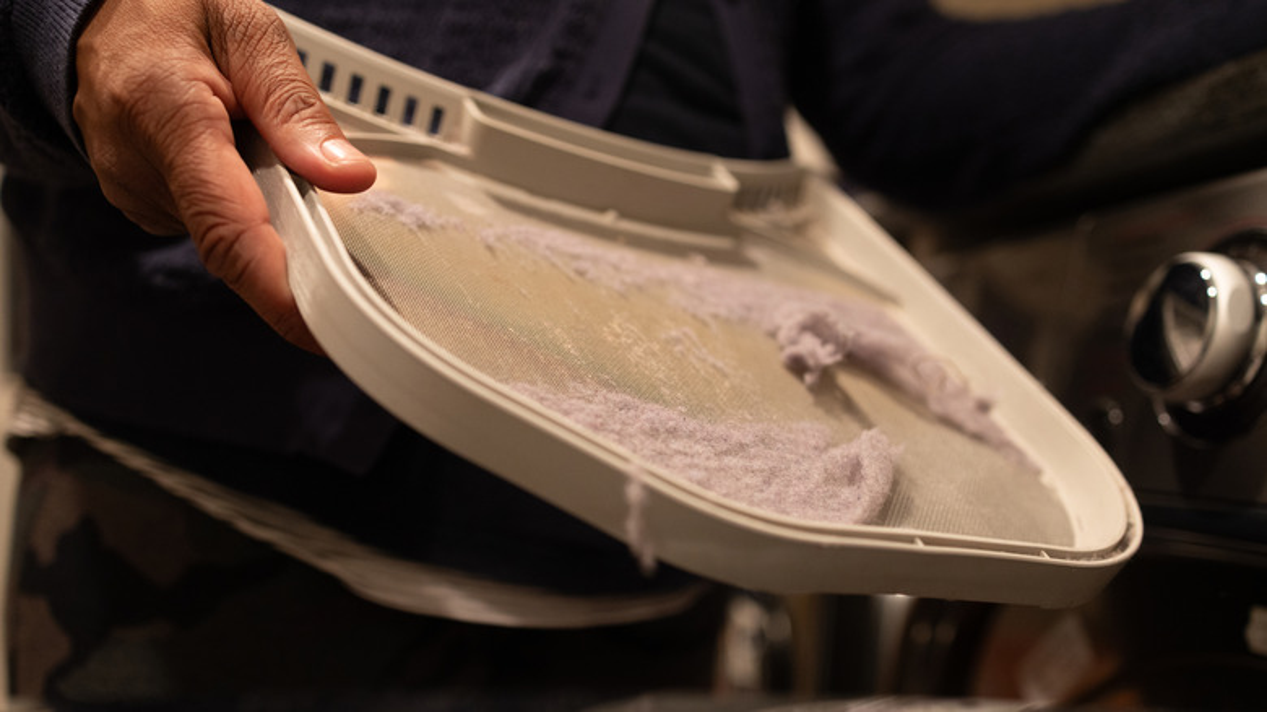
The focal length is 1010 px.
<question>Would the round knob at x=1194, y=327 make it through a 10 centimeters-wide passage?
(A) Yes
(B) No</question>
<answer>A</answer>
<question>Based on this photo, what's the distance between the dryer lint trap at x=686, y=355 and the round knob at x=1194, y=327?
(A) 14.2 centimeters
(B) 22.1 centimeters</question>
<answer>B</answer>
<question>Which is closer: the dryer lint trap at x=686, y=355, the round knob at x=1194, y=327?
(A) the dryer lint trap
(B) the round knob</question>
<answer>A</answer>
